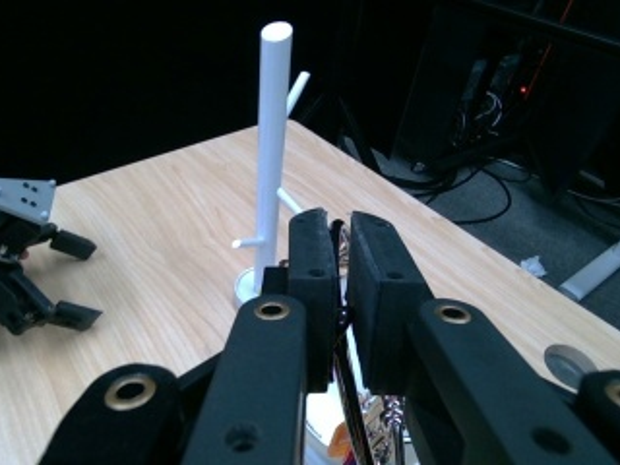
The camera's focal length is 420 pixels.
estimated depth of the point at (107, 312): 40 cm
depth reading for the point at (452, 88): 149 cm
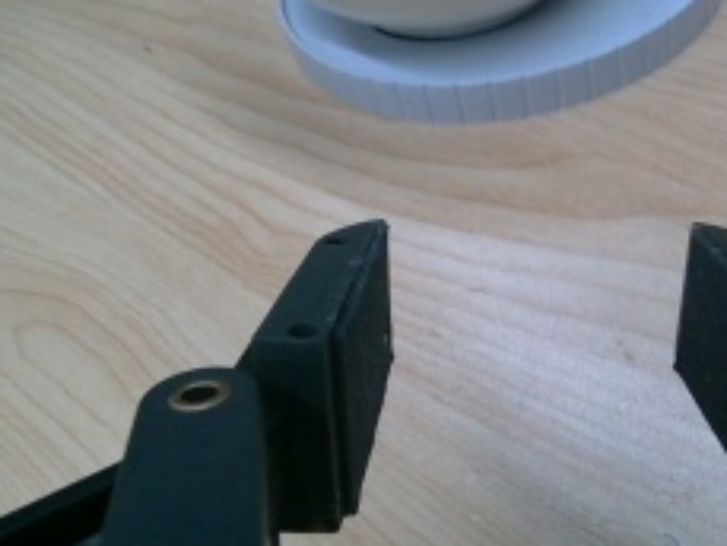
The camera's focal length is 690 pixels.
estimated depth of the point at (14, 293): 23 cm
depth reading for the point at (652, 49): 20 cm
